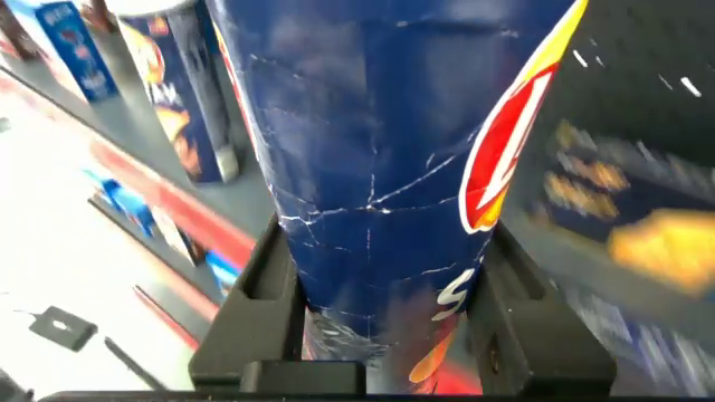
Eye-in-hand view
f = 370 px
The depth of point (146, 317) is 1231 millimetres.
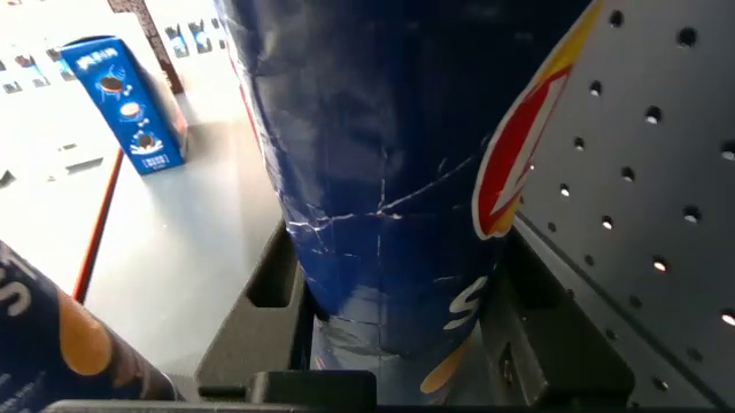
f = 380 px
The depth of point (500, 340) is 87 millimetres.
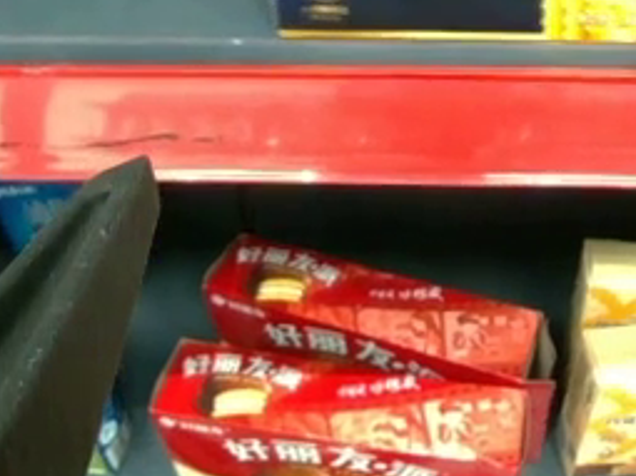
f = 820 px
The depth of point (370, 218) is 741 millimetres.
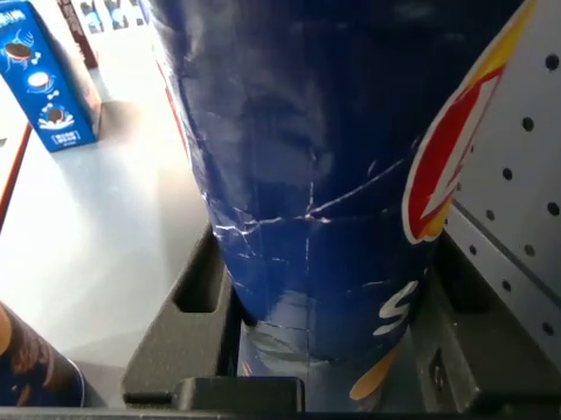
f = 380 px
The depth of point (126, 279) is 262 millimetres.
